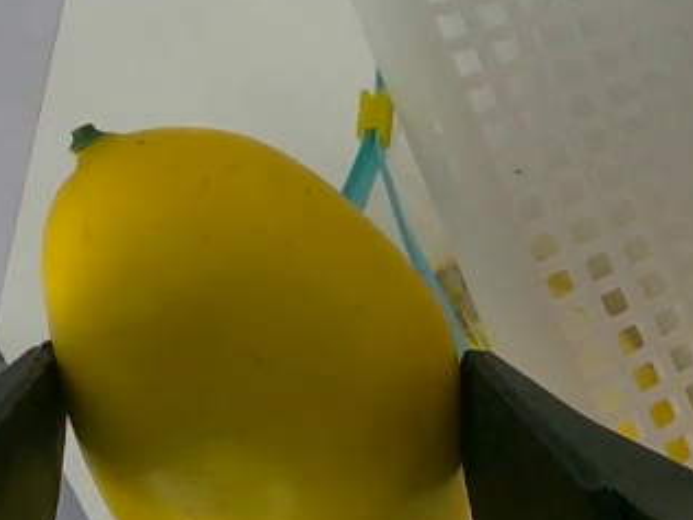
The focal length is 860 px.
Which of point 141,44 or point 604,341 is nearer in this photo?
point 604,341

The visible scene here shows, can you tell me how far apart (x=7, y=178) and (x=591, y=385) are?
0.576 meters

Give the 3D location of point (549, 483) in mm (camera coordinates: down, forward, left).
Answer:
(27, 105, -24)

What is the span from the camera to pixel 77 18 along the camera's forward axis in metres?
0.552

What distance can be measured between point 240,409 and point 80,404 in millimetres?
28

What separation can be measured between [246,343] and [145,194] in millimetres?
27

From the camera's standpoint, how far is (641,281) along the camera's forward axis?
234 mm

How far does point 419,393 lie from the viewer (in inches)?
5.11

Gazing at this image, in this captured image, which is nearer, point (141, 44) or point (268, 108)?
point (268, 108)

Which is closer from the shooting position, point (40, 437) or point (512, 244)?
point (40, 437)

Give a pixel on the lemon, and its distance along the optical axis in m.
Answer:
(255, 385), 0.123 m

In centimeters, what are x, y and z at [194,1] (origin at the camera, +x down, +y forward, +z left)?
(-13.9, 45.5, 8.2)

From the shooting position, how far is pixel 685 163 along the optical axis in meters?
0.248

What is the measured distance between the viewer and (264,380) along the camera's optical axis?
0.404 ft

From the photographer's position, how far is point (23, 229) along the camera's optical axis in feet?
2.370

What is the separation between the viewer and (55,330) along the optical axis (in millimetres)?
133

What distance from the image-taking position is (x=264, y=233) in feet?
0.410

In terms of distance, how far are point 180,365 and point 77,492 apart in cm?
75.2
